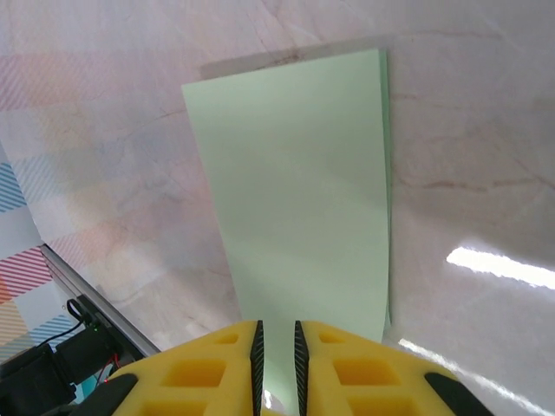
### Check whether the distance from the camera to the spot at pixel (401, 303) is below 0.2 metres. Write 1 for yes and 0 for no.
1

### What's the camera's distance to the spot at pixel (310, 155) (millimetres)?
The depth of the spot at pixel (310, 155) is 132 millimetres.

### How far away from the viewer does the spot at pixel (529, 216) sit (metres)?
From where the picture was taken, the spot at pixel (529, 216) is about 0.089 metres away.

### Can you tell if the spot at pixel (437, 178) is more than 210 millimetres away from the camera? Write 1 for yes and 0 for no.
0

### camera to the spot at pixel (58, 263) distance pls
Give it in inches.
The spot at pixel (58, 263) lies at roughly 23.8 inches from the camera.

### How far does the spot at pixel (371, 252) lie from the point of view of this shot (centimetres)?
The camera sees the spot at pixel (371, 252) at a depth of 12.9 centimetres.

